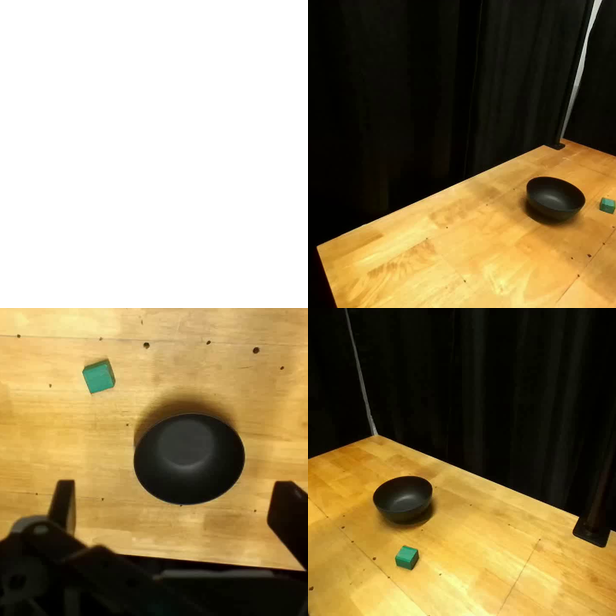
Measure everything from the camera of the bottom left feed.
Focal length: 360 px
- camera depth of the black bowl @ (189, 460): 518 mm
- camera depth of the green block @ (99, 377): 448 mm
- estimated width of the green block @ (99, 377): 37 mm
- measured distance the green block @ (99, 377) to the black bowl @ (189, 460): 177 mm
